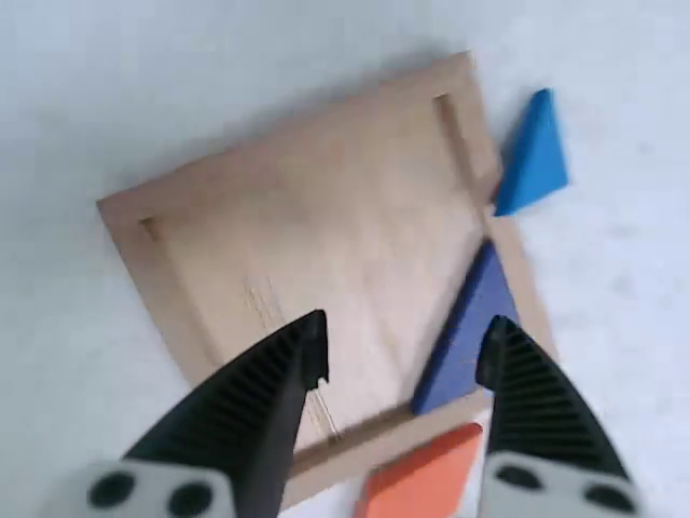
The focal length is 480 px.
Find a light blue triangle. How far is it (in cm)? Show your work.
Location: (535, 172)
Edge pixels: (512, 149), (565, 165)
Size in the image = sqrt((565 - 512)^2 + (165 - 149)^2) = 55 px
True size ≈ 1.9 cm
Distance from the camera = focal length * true size / size in the image = 480 * 1.9 / 55 = 16.6 cm
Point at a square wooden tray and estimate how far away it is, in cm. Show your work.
Location: (353, 213)
Edge pixels: (176, 360), (510, 221)
Size in the image = sqrt((510 - 176)^2 + (360 - 221)^2) = 362 px
True size ≈ 12.2 cm
Distance from the camera = focal length * true size / size in the image = 480 * 12.2 / 362 = 16.2 cm
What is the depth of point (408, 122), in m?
0.155
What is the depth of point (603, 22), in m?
0.163
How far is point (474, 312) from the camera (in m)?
0.166
